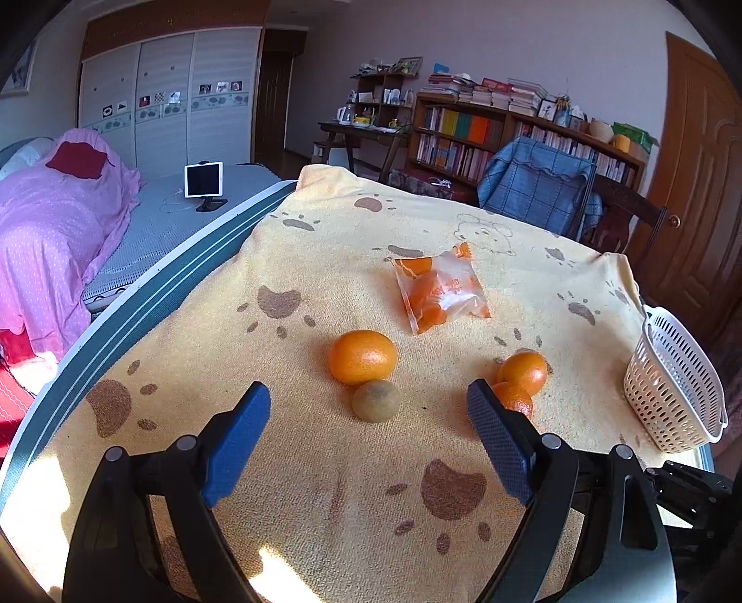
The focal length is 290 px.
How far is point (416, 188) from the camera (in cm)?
161.3
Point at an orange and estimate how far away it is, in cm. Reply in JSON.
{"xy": [361, 356], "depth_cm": 17.6}
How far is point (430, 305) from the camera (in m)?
0.230
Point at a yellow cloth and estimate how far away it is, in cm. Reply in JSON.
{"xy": [341, 507], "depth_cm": 12.8}
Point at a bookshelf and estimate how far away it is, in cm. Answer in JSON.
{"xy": [431, 137], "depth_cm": 182.2}
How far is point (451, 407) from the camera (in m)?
0.188
